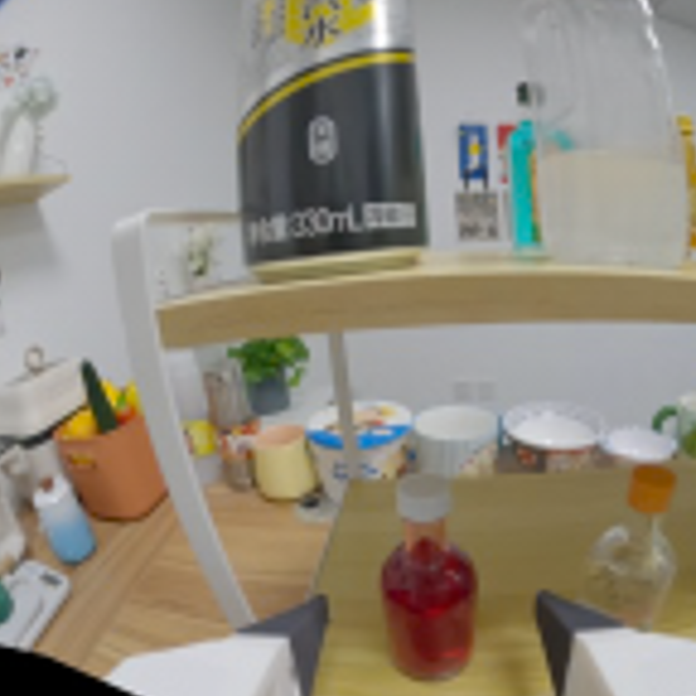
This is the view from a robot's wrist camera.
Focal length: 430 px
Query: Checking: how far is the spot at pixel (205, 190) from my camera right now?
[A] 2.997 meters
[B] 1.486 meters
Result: B
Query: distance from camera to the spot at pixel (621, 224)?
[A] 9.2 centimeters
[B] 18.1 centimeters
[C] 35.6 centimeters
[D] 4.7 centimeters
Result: A
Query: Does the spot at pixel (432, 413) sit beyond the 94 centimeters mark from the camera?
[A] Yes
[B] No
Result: B
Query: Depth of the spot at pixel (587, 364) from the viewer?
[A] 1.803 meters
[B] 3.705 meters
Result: A
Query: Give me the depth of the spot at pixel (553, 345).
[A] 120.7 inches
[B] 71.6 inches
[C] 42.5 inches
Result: B
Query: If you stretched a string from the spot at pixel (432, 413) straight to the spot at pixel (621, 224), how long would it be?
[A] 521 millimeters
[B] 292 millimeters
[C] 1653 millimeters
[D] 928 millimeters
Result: A
